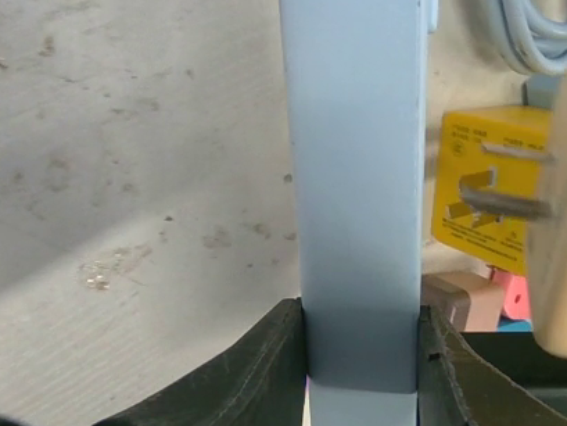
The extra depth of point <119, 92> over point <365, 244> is 5.2 centimetres.
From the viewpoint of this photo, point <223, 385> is 9.3 centimetres away.
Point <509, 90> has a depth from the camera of 27.8 centimetres.
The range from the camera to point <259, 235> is 21.8 centimetres.
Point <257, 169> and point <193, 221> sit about 2.8 centimetres from each other.
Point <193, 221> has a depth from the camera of 20.1 centimetres.
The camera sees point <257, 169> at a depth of 20.9 centimetres.
